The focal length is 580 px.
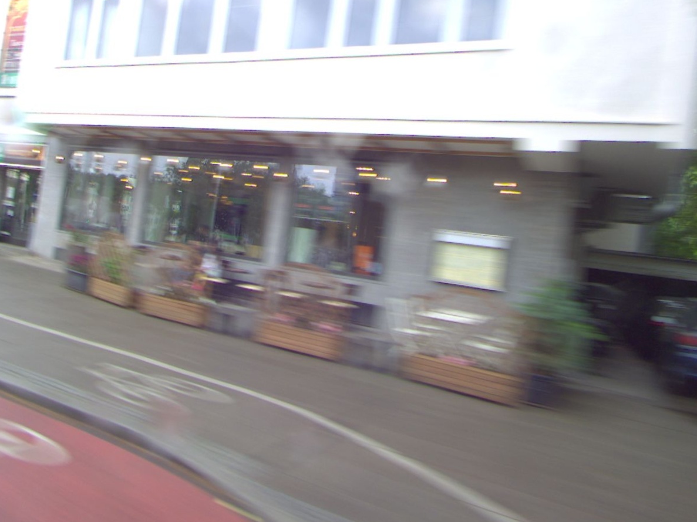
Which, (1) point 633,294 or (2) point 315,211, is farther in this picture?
(1) point 633,294

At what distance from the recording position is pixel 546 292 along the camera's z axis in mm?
8290

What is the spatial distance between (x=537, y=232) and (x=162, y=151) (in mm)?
8438

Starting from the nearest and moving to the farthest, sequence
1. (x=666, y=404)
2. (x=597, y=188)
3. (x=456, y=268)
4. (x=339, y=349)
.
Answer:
(x=339, y=349) → (x=666, y=404) → (x=456, y=268) → (x=597, y=188)

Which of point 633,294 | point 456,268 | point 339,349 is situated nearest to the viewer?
point 339,349

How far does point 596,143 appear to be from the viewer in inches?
341

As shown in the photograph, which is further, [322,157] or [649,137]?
[322,157]

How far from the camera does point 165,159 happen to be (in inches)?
540

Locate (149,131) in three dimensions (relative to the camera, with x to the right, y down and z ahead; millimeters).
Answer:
(-4280, -2694, 12013)

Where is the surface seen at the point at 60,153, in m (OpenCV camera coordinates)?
(-7.63, -2.73, 14.56)

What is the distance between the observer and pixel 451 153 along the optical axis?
1041 centimetres

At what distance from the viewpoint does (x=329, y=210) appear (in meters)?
11.6

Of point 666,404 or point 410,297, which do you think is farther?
point 410,297

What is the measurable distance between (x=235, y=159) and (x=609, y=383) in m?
8.18

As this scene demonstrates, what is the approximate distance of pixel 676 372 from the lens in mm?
9666

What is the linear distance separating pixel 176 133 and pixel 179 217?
14.0m

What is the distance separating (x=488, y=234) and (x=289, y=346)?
432 centimetres

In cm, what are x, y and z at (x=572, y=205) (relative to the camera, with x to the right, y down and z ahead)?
(377, -92, 1033)

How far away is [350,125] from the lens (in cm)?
1003

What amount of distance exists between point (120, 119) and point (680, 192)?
1144cm

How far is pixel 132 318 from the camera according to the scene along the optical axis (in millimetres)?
8838

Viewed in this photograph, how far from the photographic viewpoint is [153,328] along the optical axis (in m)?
8.30

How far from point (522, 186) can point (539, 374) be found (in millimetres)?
3911
